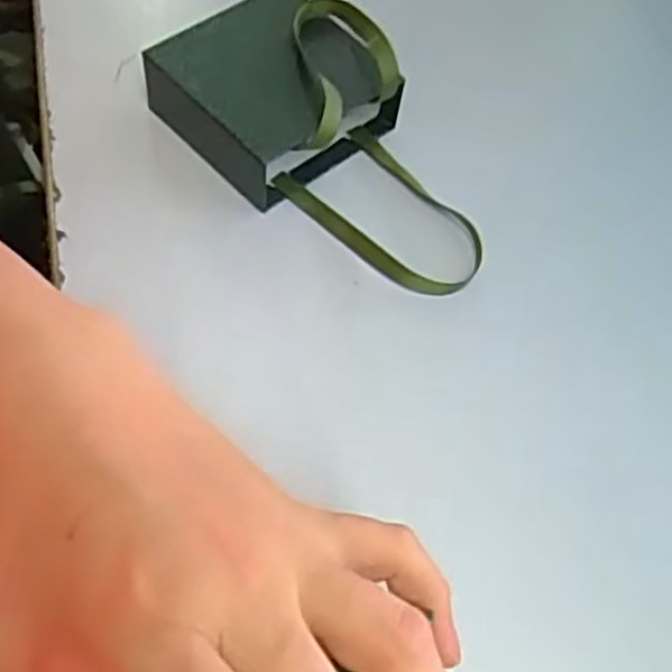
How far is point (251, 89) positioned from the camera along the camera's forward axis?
37.7 cm

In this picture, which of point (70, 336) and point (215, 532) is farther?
point (70, 336)

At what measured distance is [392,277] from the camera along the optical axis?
1.240 feet

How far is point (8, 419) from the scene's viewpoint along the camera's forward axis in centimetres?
22.1

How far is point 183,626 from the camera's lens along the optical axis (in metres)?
0.177

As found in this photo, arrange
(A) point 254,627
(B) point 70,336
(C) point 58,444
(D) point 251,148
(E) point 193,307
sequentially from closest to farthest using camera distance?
(A) point 254,627 → (C) point 58,444 → (B) point 70,336 → (D) point 251,148 → (E) point 193,307

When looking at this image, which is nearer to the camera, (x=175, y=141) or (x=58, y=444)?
(x=58, y=444)

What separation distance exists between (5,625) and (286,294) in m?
0.222

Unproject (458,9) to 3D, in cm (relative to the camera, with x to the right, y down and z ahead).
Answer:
(8.5, -22.7, 57.0)

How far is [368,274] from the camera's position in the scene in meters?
0.380

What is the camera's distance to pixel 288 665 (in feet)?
0.591

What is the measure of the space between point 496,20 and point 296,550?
445 mm

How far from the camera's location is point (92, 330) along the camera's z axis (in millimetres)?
244

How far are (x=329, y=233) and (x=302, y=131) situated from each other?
0.159ft

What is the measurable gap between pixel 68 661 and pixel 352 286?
0.755 feet

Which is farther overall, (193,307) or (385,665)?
(193,307)

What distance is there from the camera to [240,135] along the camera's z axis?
1.195 feet

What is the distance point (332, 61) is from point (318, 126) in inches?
2.12

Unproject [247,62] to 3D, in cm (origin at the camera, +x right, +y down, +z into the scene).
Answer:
(-4.2, -12.9, 38.8)

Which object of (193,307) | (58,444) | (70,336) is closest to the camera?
(58,444)

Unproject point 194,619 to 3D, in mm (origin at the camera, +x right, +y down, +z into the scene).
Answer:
(-31, 62, 179)

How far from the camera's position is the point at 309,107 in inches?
14.65
